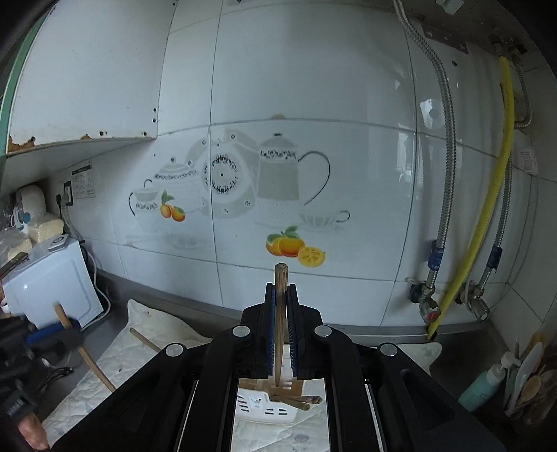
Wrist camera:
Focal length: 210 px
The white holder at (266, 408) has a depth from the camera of 0.247 meters.
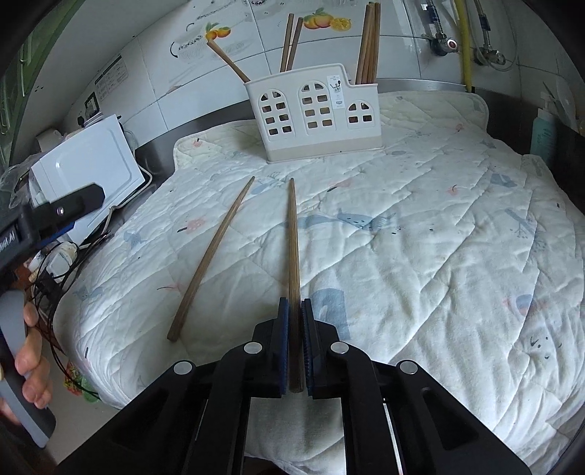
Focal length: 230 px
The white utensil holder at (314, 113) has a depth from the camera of 0.282 meters.
